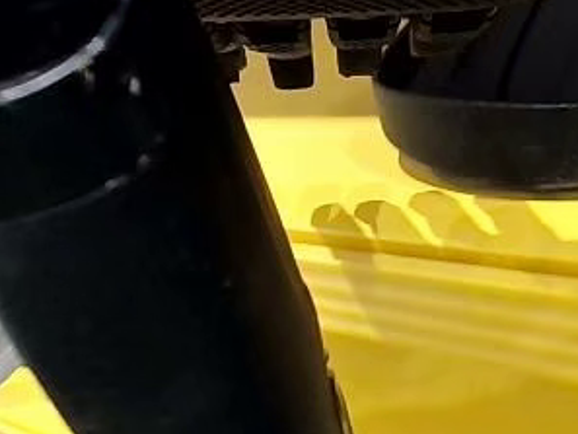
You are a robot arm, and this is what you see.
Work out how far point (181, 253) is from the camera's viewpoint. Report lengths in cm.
6.2 cm

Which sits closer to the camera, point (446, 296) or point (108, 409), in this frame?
point (108, 409)

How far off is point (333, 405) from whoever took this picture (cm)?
7.9 cm

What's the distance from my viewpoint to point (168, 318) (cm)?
6.4 cm

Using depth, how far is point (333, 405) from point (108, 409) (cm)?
3.0 cm

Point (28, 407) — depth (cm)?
80.9 cm

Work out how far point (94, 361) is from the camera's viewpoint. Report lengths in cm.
6.5 cm

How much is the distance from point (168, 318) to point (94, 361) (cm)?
1.0 cm

